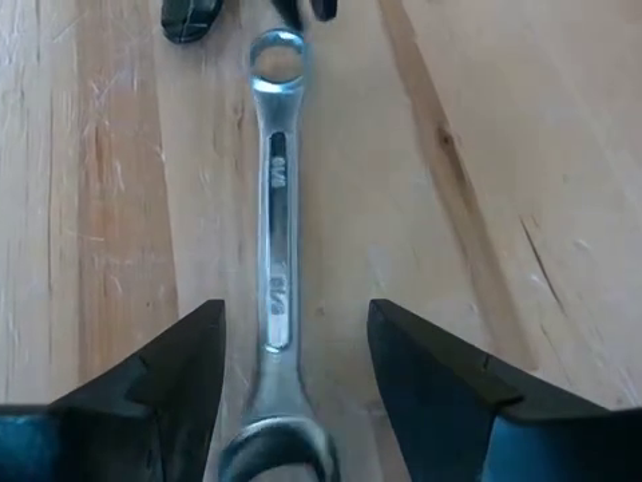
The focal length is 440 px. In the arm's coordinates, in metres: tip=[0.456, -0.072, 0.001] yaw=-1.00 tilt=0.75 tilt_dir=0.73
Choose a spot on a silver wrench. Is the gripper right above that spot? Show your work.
Silver wrench: pixel (274, 255)
Going straight down, the gripper lands at: (304, 323)
Offset right in the picture ≈ -0.008 m
Offset up in the picture ≈ 0.018 m
Picture right, in the arm's axes = (cos(yaw), sin(yaw)) = (cos(-1.00), sin(-1.00)) = (0.540, -0.841)
Picture up, in the arm's axes = (-sin(yaw), cos(yaw)) = (0.841, 0.540)
Move = offset right × picture right + offset up × picture up = -0.008 × (0.540, -0.841) + 0.018 × (0.841, 0.540) = (0.011, 0.016) m
New position = tip + move = (0.456, -0.072) + (0.011, 0.016) = (0.467, -0.056) m
Distance to move = √(0.011² + 0.016²) = 0.019 m
Lined up (within 0.02 m)? 0.019 < 0.02, so yes
